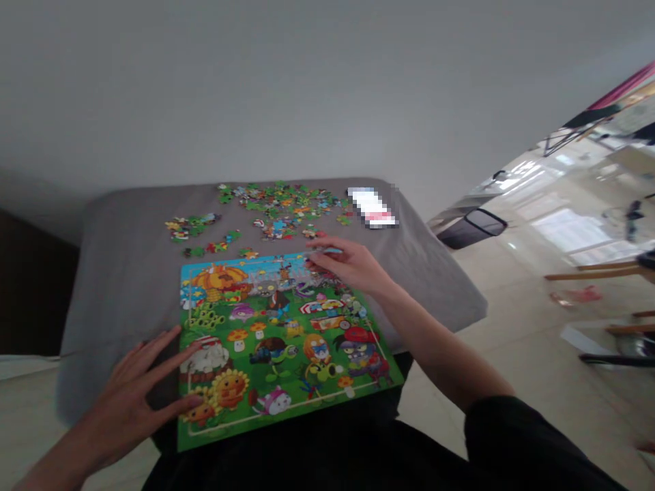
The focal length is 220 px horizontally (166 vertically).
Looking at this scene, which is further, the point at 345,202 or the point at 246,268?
the point at 345,202

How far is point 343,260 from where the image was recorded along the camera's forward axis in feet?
1.084

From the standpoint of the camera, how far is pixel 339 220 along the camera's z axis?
498mm

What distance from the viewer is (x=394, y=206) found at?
0.560 m

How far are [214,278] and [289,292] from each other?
130 millimetres

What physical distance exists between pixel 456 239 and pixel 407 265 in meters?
1.085

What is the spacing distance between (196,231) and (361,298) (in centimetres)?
34.3

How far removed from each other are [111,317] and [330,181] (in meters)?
0.549

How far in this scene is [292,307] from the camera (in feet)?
1.158

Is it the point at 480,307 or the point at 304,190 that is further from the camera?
the point at 304,190

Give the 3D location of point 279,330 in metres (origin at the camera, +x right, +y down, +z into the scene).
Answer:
(-0.074, 0.172, 0.326)

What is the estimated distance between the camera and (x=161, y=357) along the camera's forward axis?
25.1cm

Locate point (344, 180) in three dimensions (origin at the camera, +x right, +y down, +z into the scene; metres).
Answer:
(0.041, -0.224, 0.578)

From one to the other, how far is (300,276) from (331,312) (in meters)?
0.096

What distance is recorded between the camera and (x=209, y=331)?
0.970 ft

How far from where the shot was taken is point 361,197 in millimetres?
549

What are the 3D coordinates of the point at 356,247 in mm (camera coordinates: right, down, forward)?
(38, 3, 304)

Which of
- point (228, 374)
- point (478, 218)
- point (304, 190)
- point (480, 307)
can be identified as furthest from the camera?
point (478, 218)

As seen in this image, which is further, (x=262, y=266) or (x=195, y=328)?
(x=262, y=266)

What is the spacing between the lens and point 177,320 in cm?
29.1

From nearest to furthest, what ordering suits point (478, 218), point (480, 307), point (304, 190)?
point (480, 307), point (304, 190), point (478, 218)

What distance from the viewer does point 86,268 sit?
294mm

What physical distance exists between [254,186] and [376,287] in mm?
400
